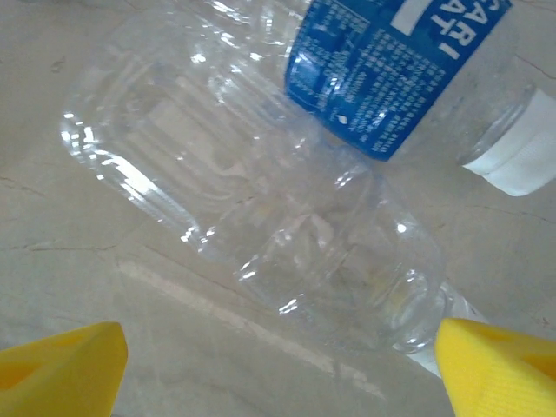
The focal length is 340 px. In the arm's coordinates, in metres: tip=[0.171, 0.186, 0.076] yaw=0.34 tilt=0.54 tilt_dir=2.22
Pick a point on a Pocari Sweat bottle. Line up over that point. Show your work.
Pocari Sweat bottle: at (415, 80)
Going straight down, the gripper lands at: (303, 292)
Gap right in the image ≈ 0.038 m
Gap up in the image ≈ 0.070 m
Image right, in the arm's axes = (cos(yaw), sin(yaw)) = (cos(0.34), sin(0.34)) = (0.943, 0.333)
Image up, in the arm's axes = (-sin(yaw), cos(yaw)) = (-0.333, 0.943)
Move = gap right · image right + gap up · image up = 0.038 · (0.943, 0.333) + 0.070 · (-0.333, 0.943) = (0.013, 0.079) m
Goal = tip + move = (0.171, 0.186) + (0.013, 0.079) = (0.184, 0.265) m
Distance to move = √(0.013² + 0.079²) = 0.080 m
Lined up to begin with (within 0.02 m)? 0.080 ≥ 0.02, so no
